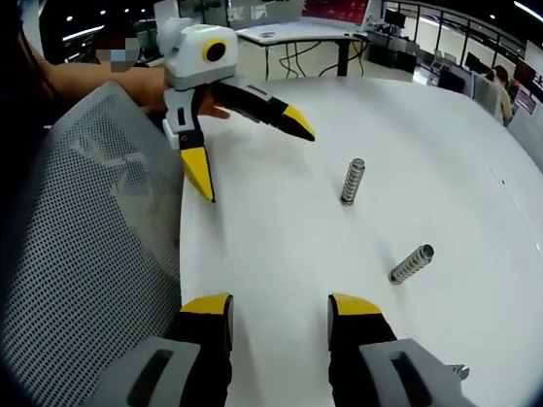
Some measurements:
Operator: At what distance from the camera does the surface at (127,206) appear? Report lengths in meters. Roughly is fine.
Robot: 0.19
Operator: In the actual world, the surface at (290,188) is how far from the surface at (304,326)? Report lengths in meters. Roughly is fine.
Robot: 0.15
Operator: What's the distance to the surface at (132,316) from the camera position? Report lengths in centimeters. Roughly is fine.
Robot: 14
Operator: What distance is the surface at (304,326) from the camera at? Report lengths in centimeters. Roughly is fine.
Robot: 14
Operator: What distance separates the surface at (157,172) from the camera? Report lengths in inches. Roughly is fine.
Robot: 10
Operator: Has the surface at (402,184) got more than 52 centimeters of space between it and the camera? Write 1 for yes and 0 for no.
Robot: 0
